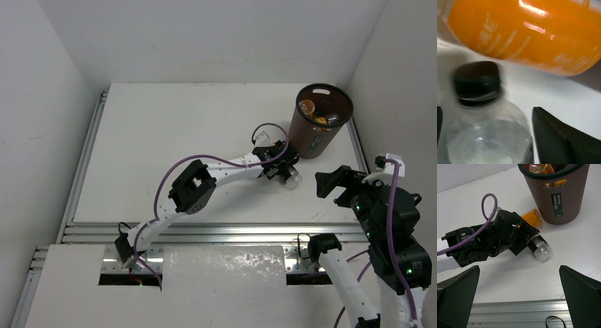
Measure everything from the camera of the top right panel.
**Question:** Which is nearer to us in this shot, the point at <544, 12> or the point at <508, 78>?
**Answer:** I'd say the point at <544, 12>.

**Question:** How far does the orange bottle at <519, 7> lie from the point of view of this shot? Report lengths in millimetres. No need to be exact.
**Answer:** Around 84 mm.

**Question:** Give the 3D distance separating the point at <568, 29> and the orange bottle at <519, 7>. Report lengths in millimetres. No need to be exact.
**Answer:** It comes to 26 mm.

